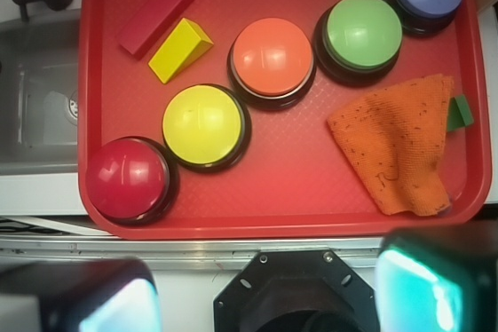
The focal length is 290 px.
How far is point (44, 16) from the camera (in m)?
0.309
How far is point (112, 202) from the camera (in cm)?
26.3
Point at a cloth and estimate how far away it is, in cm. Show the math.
Location: (396, 146)
Endpoints: (387, 214), (391, 86)
Apparent size = sqrt((391 - 387)^2 + (214 - 86)^2) = 128 px
Actual size ≈ 12.1 cm
Distance = focal length * actual size / apparent size = 290 * 12.1 / 128 = 27.4 cm
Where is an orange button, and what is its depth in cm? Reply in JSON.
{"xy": [271, 57], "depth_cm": 26.1}
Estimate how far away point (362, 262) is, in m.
0.286
